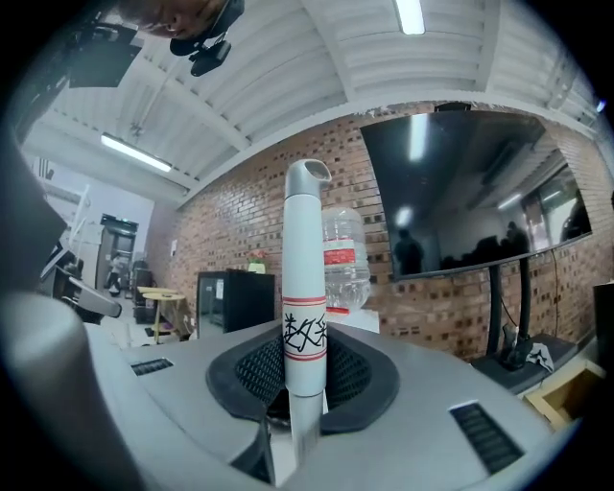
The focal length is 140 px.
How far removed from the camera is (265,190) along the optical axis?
141.5 cm

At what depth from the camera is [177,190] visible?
100.01 inches

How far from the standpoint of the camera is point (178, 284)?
1.979 m

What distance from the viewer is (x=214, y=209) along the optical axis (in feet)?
5.971

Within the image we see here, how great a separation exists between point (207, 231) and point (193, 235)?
0.508m

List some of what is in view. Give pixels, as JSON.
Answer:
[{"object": "broom handle", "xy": [304, 268]}]

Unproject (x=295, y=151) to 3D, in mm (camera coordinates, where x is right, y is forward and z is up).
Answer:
(-139, 1369, 974)

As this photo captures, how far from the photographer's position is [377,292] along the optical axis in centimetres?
80.7

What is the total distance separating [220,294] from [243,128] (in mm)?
2253

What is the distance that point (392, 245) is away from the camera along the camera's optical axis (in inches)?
18.51

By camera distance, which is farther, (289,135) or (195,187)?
(195,187)

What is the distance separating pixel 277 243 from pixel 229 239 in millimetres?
691

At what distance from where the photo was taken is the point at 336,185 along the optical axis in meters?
1.079

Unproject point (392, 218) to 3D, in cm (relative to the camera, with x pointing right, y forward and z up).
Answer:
(31.1, 48.6, 9.4)

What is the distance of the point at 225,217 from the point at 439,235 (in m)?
1.941

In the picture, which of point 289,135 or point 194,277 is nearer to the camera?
point 289,135

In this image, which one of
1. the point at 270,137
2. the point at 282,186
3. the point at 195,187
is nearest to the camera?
the point at 282,186

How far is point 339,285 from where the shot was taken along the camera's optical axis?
549mm
